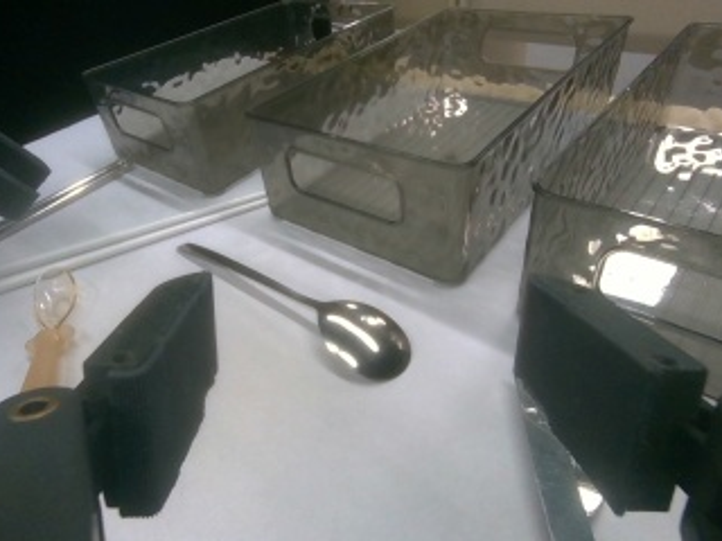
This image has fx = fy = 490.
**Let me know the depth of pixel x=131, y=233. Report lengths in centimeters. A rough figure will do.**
34 centimeters

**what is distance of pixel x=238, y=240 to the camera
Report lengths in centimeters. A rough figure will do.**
33 centimeters

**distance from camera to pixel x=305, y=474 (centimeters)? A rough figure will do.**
20 centimeters

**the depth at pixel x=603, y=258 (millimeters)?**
207 millimeters

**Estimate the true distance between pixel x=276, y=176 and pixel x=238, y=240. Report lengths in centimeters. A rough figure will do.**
5 centimeters

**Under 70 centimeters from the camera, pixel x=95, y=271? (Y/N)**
Y

